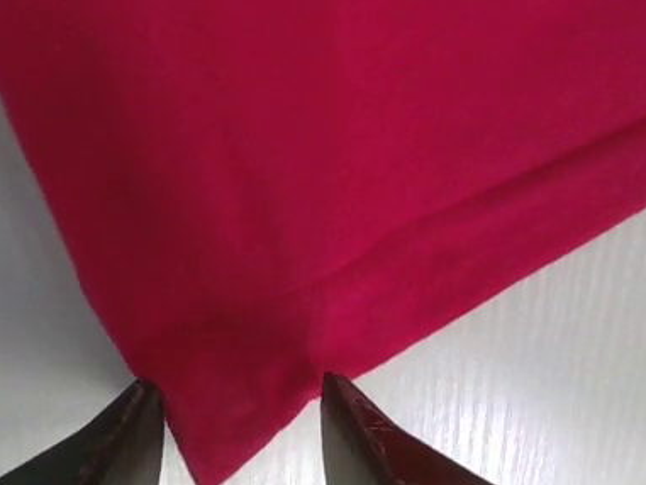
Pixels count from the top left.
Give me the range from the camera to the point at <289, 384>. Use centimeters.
16 centimeters
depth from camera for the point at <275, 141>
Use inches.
5 inches
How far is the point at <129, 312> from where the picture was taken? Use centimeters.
14 centimeters
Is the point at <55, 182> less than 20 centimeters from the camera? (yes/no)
yes
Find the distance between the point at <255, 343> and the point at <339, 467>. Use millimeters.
46 millimeters
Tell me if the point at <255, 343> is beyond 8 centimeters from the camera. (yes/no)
yes
